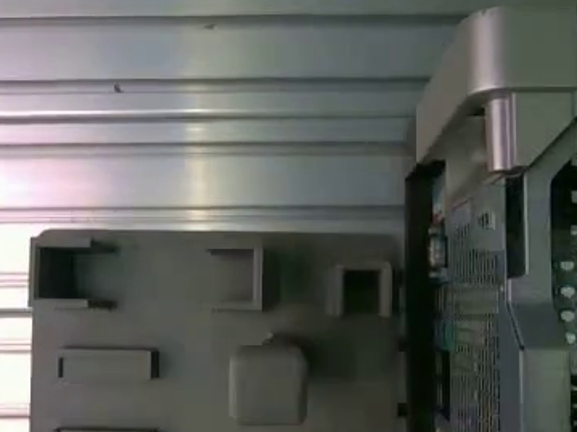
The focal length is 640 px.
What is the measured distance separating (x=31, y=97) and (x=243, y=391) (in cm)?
26.1

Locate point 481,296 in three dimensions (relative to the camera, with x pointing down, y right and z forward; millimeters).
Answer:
(34, 81, 262)

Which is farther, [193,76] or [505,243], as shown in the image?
[193,76]

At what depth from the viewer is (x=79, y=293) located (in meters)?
0.381

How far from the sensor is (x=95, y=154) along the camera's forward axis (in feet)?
1.312

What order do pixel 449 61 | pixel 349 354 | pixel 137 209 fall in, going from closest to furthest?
pixel 449 61, pixel 349 354, pixel 137 209

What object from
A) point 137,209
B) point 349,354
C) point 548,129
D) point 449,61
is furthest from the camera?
point 137,209

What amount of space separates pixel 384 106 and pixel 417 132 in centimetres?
6.2

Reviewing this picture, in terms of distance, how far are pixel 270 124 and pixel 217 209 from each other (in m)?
0.061

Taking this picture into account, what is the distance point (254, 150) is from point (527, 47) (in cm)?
20.2

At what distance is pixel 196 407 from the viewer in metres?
0.368

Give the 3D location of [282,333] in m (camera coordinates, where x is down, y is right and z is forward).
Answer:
(0.069, -0.004, 0.372)

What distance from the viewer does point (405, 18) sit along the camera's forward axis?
402 mm

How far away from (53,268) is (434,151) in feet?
0.711

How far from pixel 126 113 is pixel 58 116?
42 mm

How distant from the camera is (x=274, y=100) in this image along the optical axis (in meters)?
0.399

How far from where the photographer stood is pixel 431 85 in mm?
293

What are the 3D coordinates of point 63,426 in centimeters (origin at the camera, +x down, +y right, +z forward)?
(12.4, -13.2, 36.7)

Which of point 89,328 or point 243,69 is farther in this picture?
point 243,69

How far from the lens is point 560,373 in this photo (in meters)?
0.207

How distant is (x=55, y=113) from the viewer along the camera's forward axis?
0.404 m

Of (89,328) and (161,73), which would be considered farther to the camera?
(161,73)

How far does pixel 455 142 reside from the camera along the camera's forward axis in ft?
0.944
